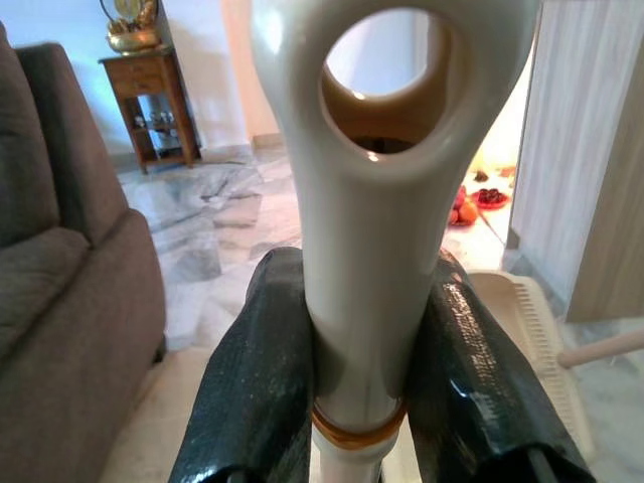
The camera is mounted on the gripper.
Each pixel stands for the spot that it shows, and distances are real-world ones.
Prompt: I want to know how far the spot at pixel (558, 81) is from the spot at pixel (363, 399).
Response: 1172 mm

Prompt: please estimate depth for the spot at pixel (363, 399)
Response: 79 mm

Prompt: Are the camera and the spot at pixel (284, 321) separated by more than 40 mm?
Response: yes

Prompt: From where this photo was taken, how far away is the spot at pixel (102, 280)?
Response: 828 mm

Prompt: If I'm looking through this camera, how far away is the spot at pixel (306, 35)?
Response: 53 mm

